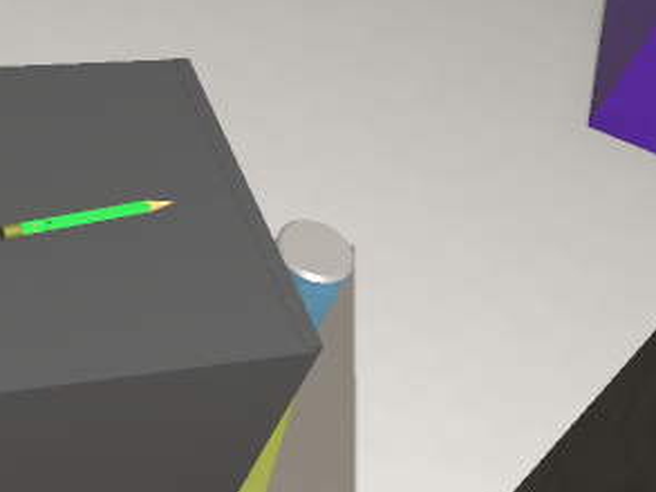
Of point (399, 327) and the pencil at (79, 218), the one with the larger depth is point (399, 327).
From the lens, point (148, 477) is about 103 centimeters away.
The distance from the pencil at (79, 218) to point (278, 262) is 15 centimeters.
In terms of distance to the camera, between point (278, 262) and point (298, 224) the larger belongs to point (298, 224).
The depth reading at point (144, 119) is 106 centimeters.
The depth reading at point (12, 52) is 253 centimeters.
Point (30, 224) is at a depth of 94 centimeters.
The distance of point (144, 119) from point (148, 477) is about 28 centimeters.
